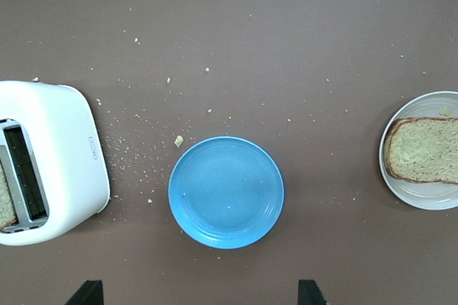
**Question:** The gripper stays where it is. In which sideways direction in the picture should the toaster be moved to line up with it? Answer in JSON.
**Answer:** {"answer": "right"}

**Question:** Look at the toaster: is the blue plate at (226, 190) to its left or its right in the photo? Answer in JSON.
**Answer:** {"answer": "right"}

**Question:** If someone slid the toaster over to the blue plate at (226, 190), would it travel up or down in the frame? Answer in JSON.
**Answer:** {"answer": "down"}

